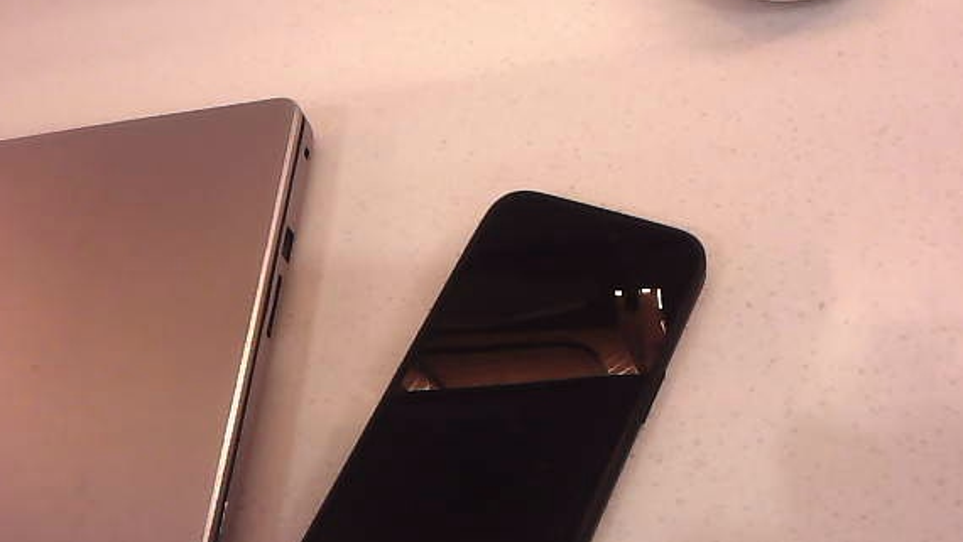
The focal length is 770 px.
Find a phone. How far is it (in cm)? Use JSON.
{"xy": [500, 451], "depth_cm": 23.5}
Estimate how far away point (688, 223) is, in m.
0.269
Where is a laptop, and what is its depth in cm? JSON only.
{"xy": [112, 385], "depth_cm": 26.7}
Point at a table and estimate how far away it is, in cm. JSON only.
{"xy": [874, 385], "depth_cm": 22.9}
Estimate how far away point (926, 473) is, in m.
0.215
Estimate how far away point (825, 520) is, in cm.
21.5
